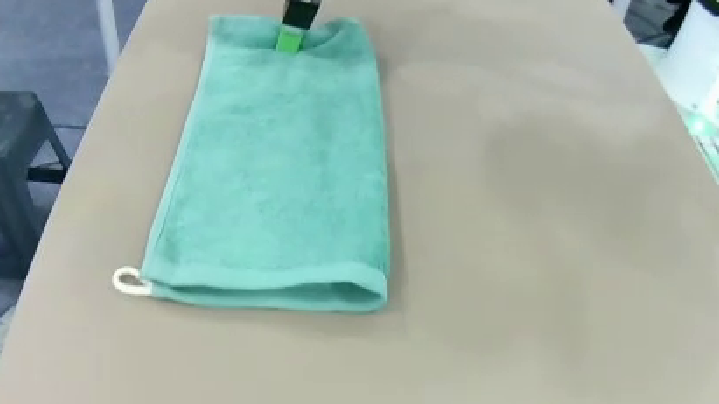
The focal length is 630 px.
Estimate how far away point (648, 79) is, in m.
0.649
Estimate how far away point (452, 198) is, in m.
0.500
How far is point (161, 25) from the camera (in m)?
0.651
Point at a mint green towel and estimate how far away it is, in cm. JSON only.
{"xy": [280, 165], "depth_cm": 50.6}
